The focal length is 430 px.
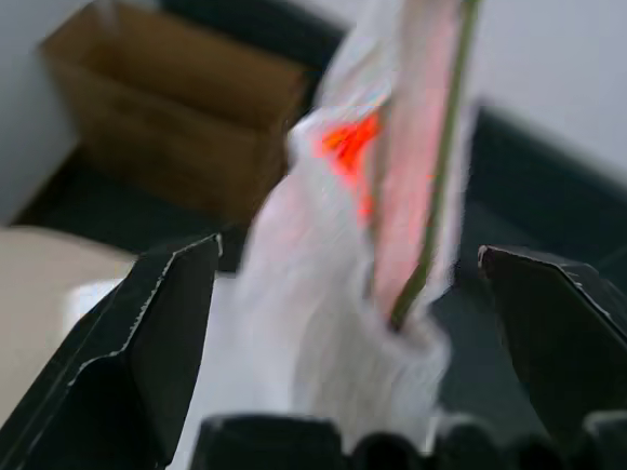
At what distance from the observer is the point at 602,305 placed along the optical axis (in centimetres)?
6.9

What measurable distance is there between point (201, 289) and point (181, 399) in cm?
2.4

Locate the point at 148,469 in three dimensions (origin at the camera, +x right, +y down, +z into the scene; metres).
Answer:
(-0.027, 0.038, 0.069)

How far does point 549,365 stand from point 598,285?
0.057 feet

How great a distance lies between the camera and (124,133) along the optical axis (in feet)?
2.942

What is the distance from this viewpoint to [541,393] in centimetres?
8.1

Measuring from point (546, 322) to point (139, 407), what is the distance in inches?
2.83

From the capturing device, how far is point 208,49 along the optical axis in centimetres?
88.3

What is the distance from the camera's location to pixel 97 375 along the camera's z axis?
59 millimetres

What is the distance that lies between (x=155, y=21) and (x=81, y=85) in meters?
0.204

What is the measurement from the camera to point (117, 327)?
63 mm

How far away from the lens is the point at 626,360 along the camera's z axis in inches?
2.44

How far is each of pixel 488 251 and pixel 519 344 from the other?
0.079 feet

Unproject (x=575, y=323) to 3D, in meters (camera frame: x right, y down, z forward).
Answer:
(0.045, 0.015, 0.072)

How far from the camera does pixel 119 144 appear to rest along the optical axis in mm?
927

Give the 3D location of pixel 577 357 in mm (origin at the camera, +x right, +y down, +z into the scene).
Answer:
(45, 21, 72)

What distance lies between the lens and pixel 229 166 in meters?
0.856

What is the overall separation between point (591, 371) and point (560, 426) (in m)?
0.013
